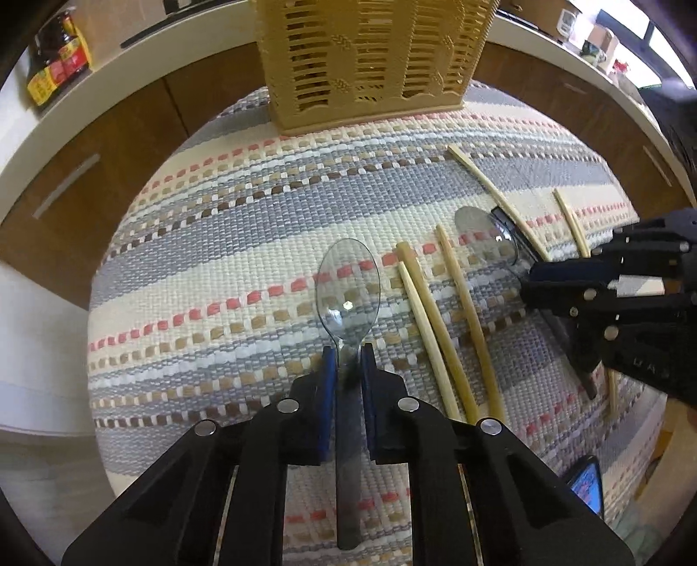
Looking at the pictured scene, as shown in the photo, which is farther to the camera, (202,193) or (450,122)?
(450,122)

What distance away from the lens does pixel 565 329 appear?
0.443 ft

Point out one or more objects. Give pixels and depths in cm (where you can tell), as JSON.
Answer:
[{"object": "white countertop", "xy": [109, 96]}, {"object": "striped woven mat", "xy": [218, 244], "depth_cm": 15.1}, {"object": "yellow slotted utensil basket", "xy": [370, 57]}, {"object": "clear plastic spoon", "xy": [347, 288]}]

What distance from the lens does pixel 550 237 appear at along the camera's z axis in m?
0.158

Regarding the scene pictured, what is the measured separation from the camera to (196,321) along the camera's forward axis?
0.135 meters

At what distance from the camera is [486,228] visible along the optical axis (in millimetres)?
157

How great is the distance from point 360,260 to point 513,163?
0.169 meters

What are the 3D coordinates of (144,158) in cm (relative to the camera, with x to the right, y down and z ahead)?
(-24.2, -15.5, 22.1)

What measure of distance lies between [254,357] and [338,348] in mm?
44

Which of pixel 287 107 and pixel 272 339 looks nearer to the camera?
pixel 272 339

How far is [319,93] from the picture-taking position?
0.512ft

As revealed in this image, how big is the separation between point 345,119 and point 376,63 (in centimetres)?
5.6

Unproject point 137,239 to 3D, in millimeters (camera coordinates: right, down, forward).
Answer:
(-158, -37, 152)

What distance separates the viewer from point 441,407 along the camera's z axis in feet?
0.401

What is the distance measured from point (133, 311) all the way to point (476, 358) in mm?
213

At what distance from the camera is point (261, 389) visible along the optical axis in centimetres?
12.4

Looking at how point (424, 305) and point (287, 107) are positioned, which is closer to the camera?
point (424, 305)

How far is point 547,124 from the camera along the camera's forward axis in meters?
0.214
